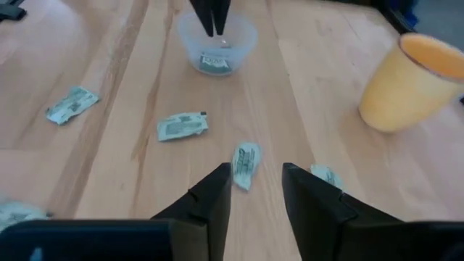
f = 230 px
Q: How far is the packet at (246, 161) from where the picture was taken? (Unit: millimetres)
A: I'd say 252 millimetres.
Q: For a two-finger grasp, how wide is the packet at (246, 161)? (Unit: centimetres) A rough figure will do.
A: Looks like 3 centimetres.
